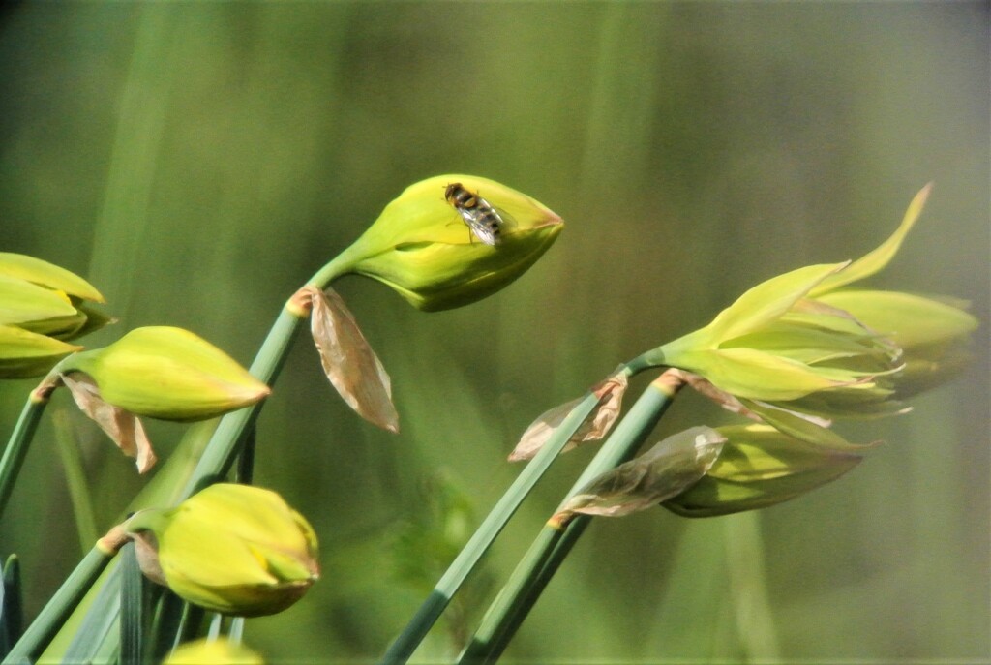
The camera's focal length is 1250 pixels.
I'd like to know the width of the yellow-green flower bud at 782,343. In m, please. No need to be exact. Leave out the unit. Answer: 0.02
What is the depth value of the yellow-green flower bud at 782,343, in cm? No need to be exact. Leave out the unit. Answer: 19
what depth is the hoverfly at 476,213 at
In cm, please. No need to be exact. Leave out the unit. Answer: 19
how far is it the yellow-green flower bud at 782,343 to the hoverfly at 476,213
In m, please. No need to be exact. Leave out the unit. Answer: 0.05
